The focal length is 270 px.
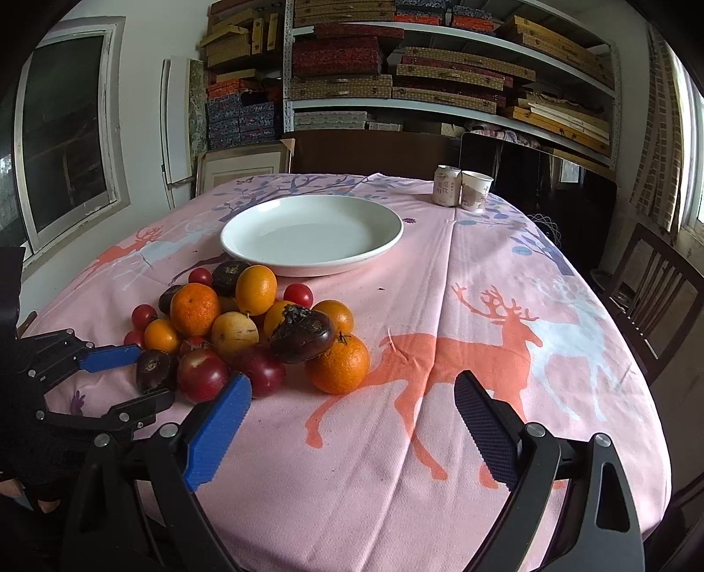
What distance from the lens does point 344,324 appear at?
213 millimetres

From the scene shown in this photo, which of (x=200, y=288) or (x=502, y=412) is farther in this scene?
(x=200, y=288)

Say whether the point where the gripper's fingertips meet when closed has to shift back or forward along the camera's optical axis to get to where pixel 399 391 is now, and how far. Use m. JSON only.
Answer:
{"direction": "forward", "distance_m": 0.056}

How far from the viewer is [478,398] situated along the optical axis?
0.088m

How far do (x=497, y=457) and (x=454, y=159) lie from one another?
1386 millimetres

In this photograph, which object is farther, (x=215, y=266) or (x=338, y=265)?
(x=215, y=266)

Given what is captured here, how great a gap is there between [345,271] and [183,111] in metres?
1.703

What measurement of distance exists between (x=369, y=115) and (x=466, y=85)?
549mm

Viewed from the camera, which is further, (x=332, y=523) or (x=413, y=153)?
(x=413, y=153)

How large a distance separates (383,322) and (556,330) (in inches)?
7.61

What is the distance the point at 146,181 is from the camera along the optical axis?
1.064 m

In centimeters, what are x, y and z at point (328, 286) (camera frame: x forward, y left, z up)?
(29.9, 2.8, 1.5)

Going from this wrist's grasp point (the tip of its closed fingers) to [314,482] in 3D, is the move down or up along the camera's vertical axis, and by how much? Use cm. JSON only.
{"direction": "down", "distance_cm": 6.4}

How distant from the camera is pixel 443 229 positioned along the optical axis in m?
0.448

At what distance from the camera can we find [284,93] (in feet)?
3.678

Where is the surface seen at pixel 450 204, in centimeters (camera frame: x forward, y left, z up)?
(56.6, -22.1, 21.8)

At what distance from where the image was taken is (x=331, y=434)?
15.4cm

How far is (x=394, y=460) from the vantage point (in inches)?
5.42

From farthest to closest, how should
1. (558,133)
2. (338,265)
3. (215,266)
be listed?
(558,133) → (215,266) → (338,265)

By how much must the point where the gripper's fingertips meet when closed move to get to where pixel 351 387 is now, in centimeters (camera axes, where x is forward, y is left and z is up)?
(4.8, 0.3, -2.2)

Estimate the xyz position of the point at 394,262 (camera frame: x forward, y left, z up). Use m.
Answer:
(0.348, -0.052, 0.049)

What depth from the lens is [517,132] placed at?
1.057 m

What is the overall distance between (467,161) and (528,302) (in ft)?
3.559

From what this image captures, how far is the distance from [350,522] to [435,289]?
24.5cm

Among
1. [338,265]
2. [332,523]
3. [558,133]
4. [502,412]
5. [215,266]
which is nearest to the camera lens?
[502,412]

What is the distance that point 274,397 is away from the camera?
0.178 meters

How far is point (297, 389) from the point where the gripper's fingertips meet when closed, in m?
0.075
